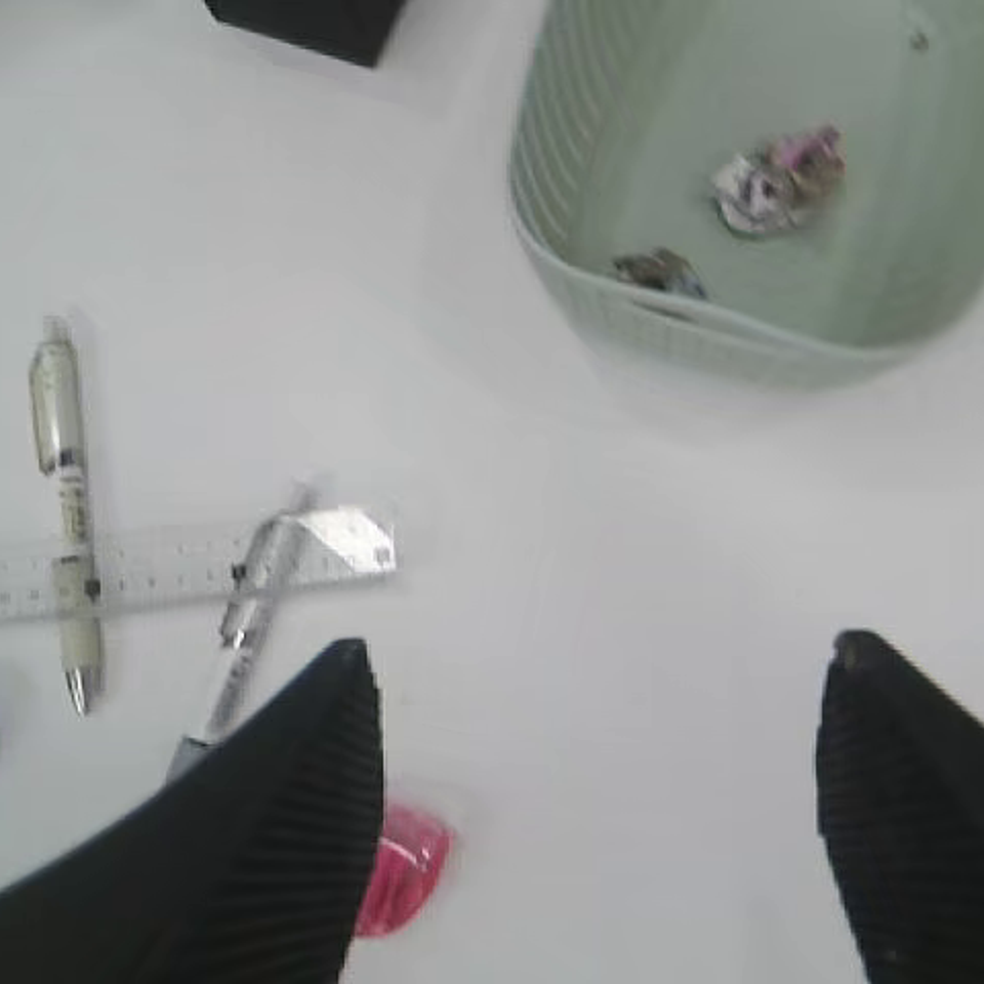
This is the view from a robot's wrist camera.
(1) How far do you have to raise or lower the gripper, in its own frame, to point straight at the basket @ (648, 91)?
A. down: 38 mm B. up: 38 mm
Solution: B.
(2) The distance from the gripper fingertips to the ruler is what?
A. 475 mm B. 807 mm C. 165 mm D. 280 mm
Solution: D.
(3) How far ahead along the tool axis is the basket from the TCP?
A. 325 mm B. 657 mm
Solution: A.
